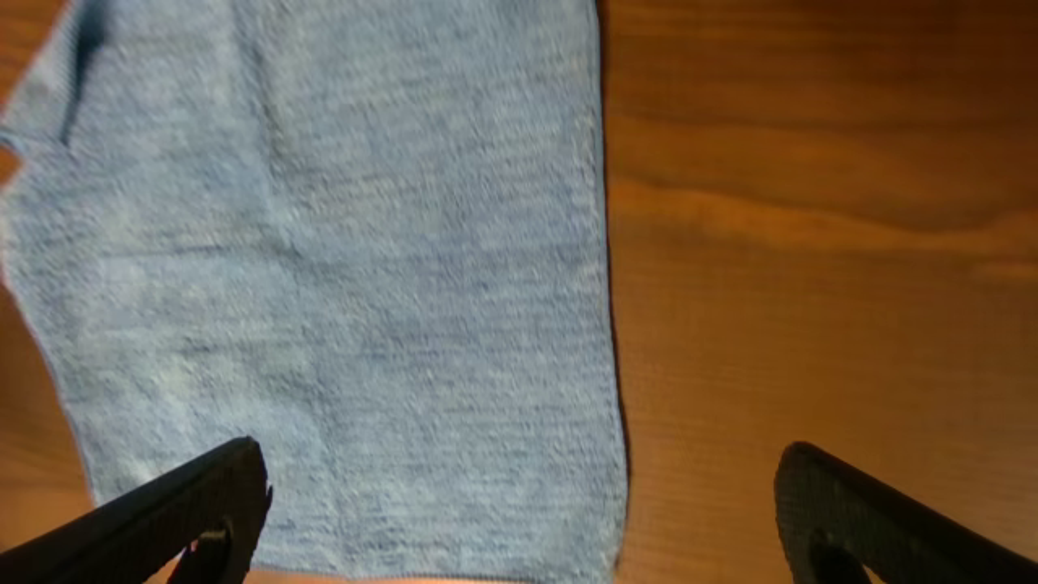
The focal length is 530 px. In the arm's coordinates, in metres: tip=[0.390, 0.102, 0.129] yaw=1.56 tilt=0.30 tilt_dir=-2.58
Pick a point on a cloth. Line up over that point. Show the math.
Cloth: at (304, 201)
Spot straight below the gripper: (568, 315)
Gap right in the image ≈ -0.122 m
Gap up in the image ≈ 0.048 m
Image right, in the arm's axes = (cos(yaw), sin(yaw)) = (cos(1.56), sin(1.56)) = (0.011, 1.000)
Image up, in the arm's axes = (-sin(yaw), cos(yaw)) = (-1.000, 0.011)
Move = gap right × image right + gap up × image up = -0.122 × (0.011, 1.000) + 0.048 × (-1.000, 0.011) = (-0.049, -0.121) m
New position = tip + move = (0.390, 0.102) + (-0.049, -0.121) = (0.341, -0.019) m
Distance to move = √((-0.049)² + (-0.121)²) = 0.131 m
Lined up to begin with (within 0.02 m)? 0.131 ≥ 0.02, so no
